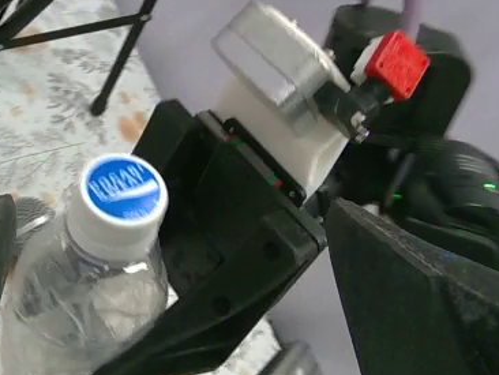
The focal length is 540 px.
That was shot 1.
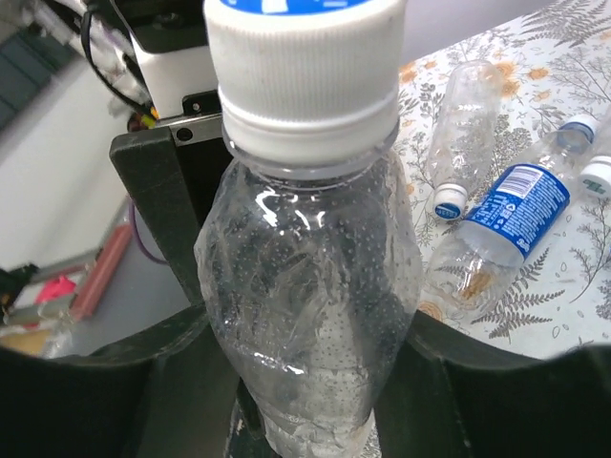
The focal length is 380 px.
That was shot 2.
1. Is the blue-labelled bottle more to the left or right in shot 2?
Right.
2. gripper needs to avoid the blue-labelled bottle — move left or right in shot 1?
Right.
